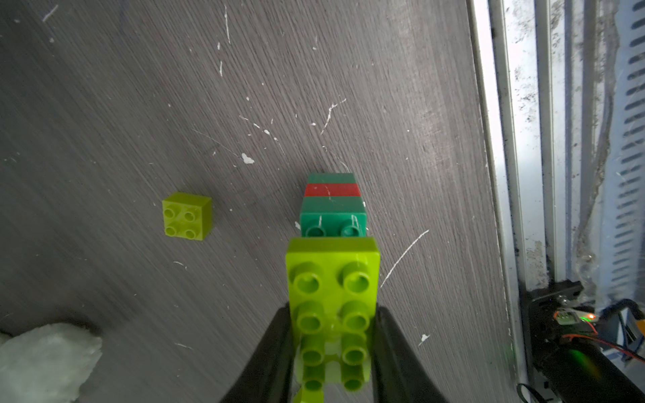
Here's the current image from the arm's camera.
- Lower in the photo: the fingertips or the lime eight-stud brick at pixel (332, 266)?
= The fingertips
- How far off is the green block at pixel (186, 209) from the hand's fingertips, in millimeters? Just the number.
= 157
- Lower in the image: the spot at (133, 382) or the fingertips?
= The spot at (133, 382)
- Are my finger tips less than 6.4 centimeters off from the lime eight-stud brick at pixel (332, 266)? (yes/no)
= Yes
